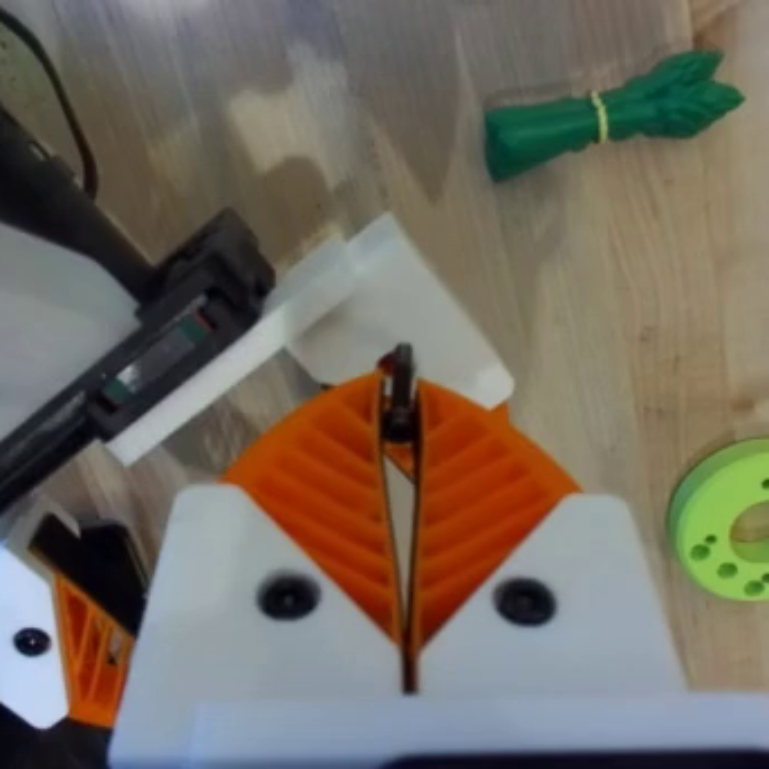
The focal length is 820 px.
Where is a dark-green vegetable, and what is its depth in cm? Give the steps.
Pixel: (610, 113)
Edge pixels: (485, 154), (726, 83)
Size in pixels = sqrt((726 - 485)^2 + (154 - 83)^2) = 251 px
Physical size ≈ 9.8 cm
Distance from the camera = focal length * physical size / size in pixels = 820 * 9.8 / 251 = 32.0 cm
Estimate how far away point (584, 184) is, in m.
0.36
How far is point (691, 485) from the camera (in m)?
0.41
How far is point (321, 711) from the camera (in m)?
0.10
